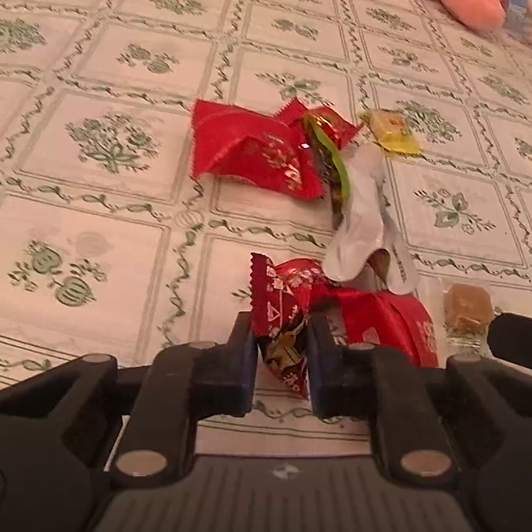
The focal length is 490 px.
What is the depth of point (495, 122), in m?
0.370
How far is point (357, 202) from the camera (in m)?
0.225
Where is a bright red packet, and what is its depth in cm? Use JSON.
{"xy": [389, 319], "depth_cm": 18.1}
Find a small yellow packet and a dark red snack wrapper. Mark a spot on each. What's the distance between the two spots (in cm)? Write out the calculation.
Small yellow packet: pixel (392, 130), depth ≈ 30.0 cm
Dark red snack wrapper: pixel (281, 316), depth ≈ 14.3 cm
Offset in the image plane ≈ 10.6 cm
Depth offset = 30.0 - 14.3 = 15.7 cm
Total distance = √(offset in the image plane² + depth offset²) = √(10.6² + 15.7²) = 18.9 cm
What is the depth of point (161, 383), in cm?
8.2
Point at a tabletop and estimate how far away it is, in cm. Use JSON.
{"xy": [37, 159], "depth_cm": 22.2}
